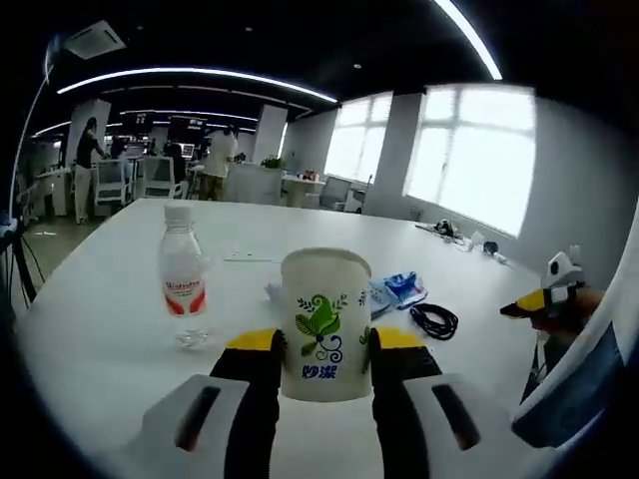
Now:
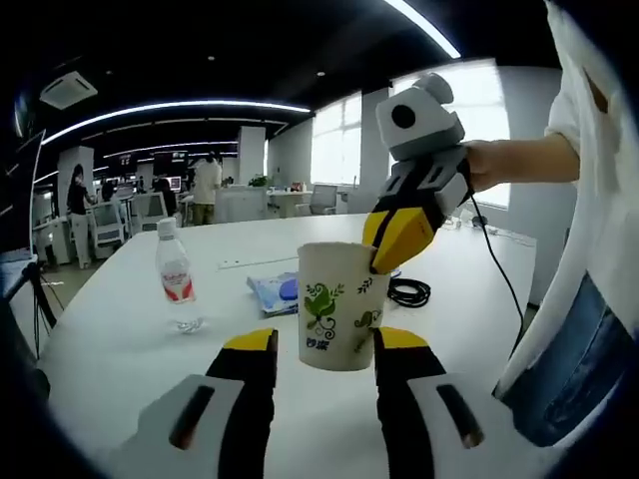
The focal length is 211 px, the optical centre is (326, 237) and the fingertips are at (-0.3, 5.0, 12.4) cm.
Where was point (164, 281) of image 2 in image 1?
[166, 289]
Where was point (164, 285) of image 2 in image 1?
[166, 293]
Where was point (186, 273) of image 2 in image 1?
[198, 282]
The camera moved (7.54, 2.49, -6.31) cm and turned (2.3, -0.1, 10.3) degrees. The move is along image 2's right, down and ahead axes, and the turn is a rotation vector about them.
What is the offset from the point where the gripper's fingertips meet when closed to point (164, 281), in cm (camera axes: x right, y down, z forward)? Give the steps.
Same point in image 1: (166, 289)
Lens distortion: too large to triangulate
Estimated depth ≈ 22.4 cm
Right of the camera ≈ -22.5 cm
Down from the camera ≈ 6.2 cm
From the fingertips = (right, down, depth) - fingertips = (-22.5, 6.2, 22.4) - (-0.3, 5.0, 12.4) = (-22.2, 1.2, 10.0) cm
Between the fingers? no
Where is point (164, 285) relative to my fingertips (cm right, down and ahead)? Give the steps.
Same point in image 1: (166, 293)
Lens distortion: too large to triangulate
Estimated depth ≈ 22.5 cm
Right of the camera ≈ -22.7 cm
Down from the camera ≈ 6.8 cm
From the fingertips = (right, down, depth) - fingertips = (-22.7, 6.8, 22.5) - (-0.3, 5.0, 12.4) = (-22.4, 1.8, 10.1) cm
Between the fingers? no
